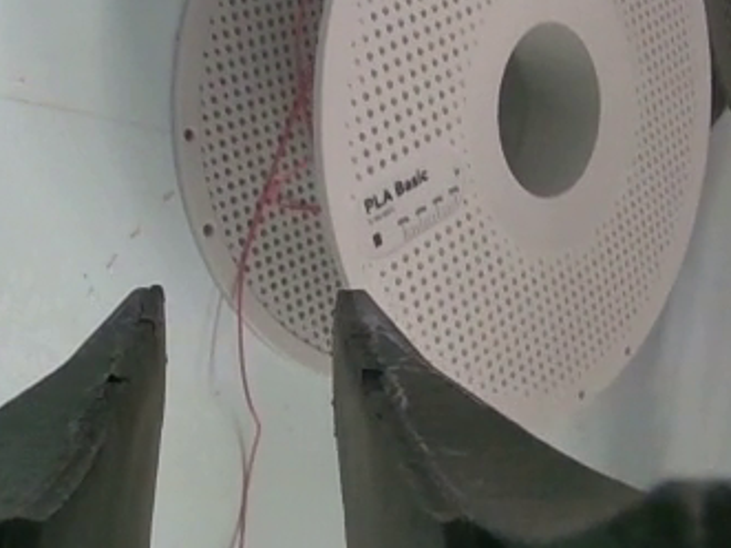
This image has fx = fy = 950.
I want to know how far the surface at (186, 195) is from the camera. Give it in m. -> approx. 0.284 meters
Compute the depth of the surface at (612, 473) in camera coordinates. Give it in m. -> approx. 0.486 meters
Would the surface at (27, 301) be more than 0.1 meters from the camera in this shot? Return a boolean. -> true
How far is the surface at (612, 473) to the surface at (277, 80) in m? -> approx. 0.283 meters
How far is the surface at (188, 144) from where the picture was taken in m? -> approx. 0.282 meters
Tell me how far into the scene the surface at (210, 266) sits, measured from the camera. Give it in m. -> approx. 0.294 meters
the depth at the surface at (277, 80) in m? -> approx. 0.302 meters
